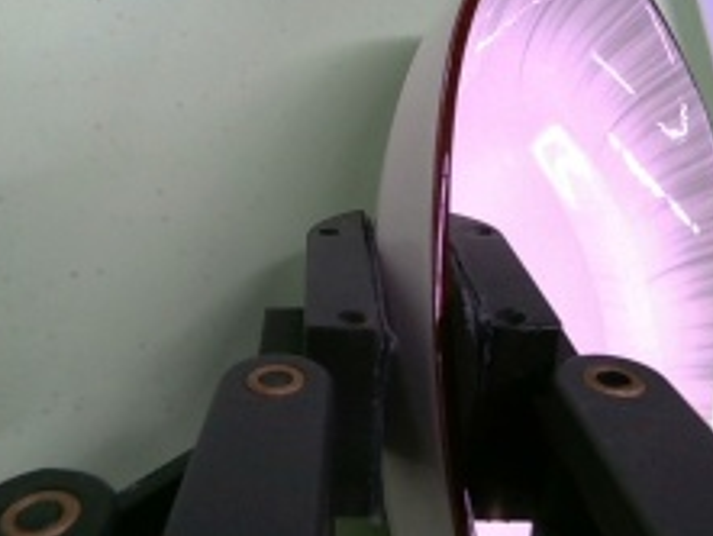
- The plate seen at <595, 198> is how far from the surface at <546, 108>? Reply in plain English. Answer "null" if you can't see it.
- As the crow flies, the surface at <546, 108> to the plate seen at <595, 198> is 0.034 metres.
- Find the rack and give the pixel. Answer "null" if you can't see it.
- null
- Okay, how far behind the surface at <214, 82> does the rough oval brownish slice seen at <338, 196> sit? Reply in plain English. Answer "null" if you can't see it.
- null
